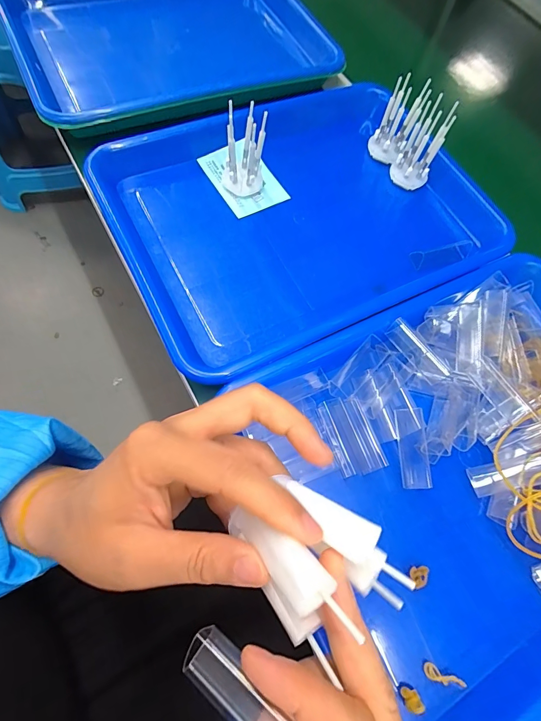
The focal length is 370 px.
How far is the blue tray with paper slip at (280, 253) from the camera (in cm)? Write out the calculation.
Endpoints: (149, 313), (463, 171)
Actual size: about 32.5 cm
Size in the image = sqrt((463 - 149)^2 + (313 - 171)^2) = 345 px
Depth = focal length * actual size / size in the image = 370 * 32.5 / 345 = 34.9 cm
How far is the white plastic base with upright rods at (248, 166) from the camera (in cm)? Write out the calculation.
Endpoints: (252, 100), (245, 198)
Actual size: about 8.7 cm
Size in the image = sqrt((252 - 245)^2 + (198 - 100)^2) = 98 px
Depth = focal length * actual size / size in the image = 370 * 8.7 / 98 = 32.8 cm
